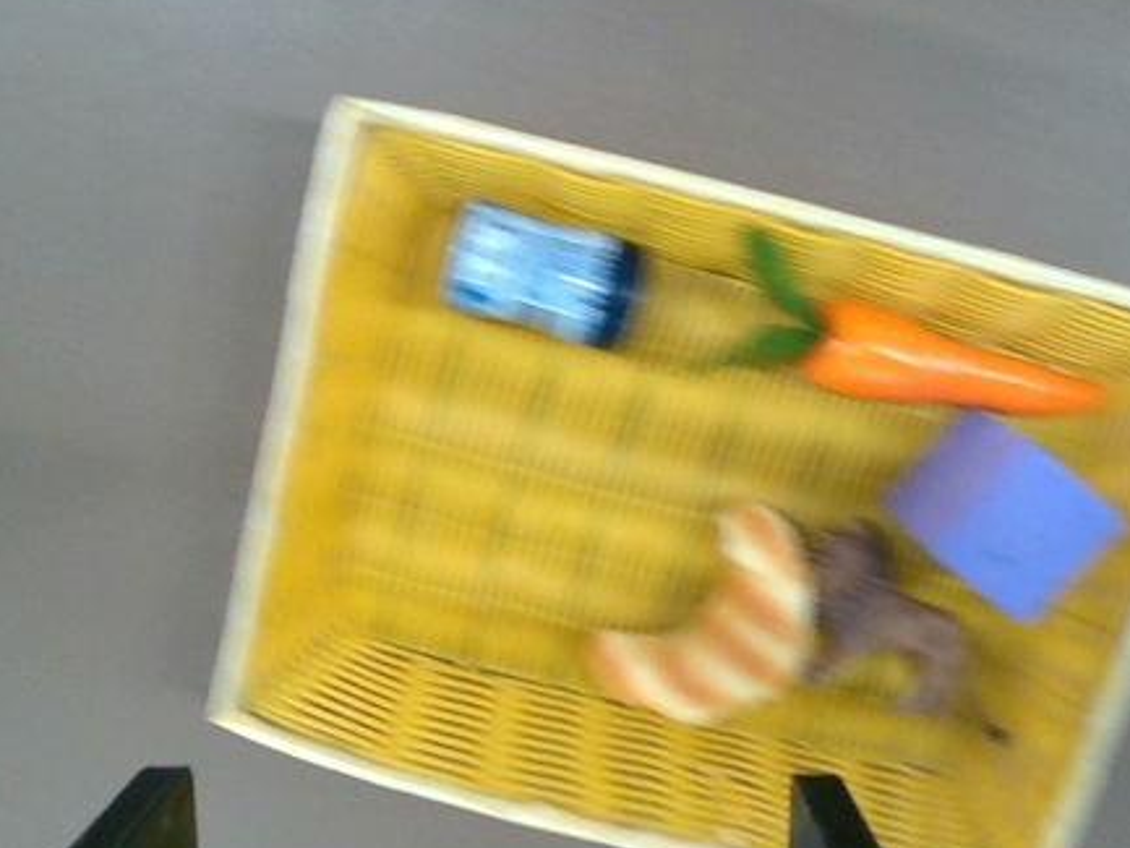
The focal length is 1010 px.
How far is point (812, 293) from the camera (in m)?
0.447
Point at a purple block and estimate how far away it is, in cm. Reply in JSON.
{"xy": [1006, 517], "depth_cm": 42.6}
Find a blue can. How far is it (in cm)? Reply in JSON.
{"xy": [544, 270], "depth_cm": 40.9}
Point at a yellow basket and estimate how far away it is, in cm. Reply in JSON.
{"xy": [280, 478], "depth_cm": 40.6}
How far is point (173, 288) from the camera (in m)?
0.466
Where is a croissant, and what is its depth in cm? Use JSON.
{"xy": [718, 622], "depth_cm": 47.0}
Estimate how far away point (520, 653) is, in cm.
49.9
